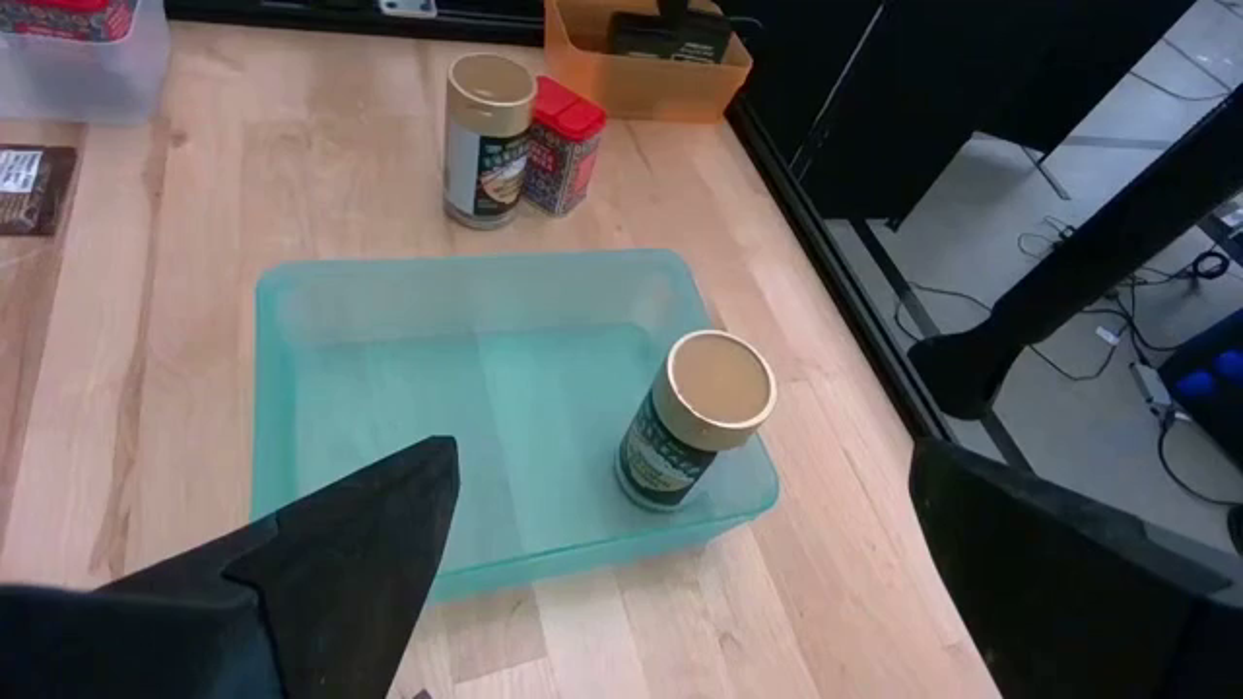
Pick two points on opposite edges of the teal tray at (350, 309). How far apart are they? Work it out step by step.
Physical span ≈ 18.8 cm
Opposite edges: (506, 254), (518, 582)
Span in the image = √((518 − 506)² + (582 − 254)²) = 328 px
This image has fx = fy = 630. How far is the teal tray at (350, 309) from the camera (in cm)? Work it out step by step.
Distance = focal length × physical span / span in the image = 630 × 18.8 / 328 = 36.1 cm
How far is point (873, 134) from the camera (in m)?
1.676
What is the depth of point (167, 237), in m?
0.405
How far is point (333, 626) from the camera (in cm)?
7.0
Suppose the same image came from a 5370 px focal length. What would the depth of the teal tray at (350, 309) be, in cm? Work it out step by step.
Distance = focal length × physical span / span in the image = 5370 × 18.8 / 328 = 307.8 cm
